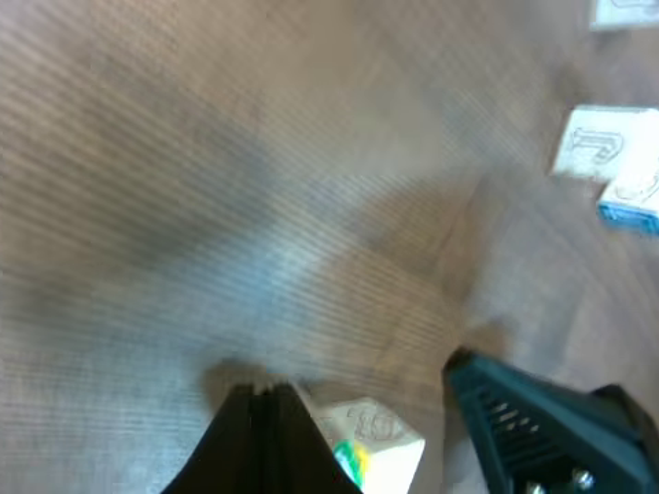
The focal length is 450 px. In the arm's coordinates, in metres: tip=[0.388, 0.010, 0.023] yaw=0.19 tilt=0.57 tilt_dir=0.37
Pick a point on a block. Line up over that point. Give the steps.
Block: pixel (615, 136)
Spot straight below the gripper: (192, 326)
Error right in the image ≈ 0.182 m
Error up in the image ≈ 0.045 m
Image right, in the arm's axes = (cos(yaw), sin(yaw)) = (cos(0.19), sin(0.19)) = (0.982, 0.189)
Image up, in the arm's axes = (-sin(yaw), cos(yaw)) = (-0.189, 0.982)
Move = error right × image right + error up × image up = 0.182 × (0.982, 0.189) + 0.045 × (-0.189, 0.982) = (0.170, 0.079) m
Target = tip + move = (0.388, 0.010) + (0.170, 0.079) = (0.558, 0.089) m
Distance to move = √(0.170² + 0.079²) = 0.187 m
Lined up to begin with (within 0.02 m)? 0.187 ≥ 0.02, so no
